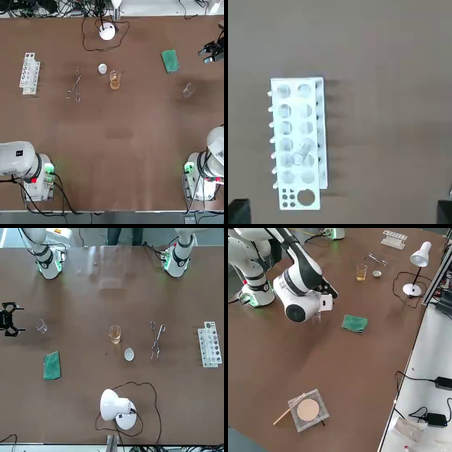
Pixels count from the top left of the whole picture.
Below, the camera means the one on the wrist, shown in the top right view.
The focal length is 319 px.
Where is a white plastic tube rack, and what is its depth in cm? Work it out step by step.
Pixel: (298, 143)
Edges: (295, 78), (300, 209)
Size in pixels = sqrt((300 - 295)**2 + (209 - 78)**2) = 131 px
Actual size ~ 22.4 cm
Depth = focal length * actual size / size in pixels = 319 * 22.4 / 131 = 54.5 cm
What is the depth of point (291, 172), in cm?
53.3
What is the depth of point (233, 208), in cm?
12.8
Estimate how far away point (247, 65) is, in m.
0.61
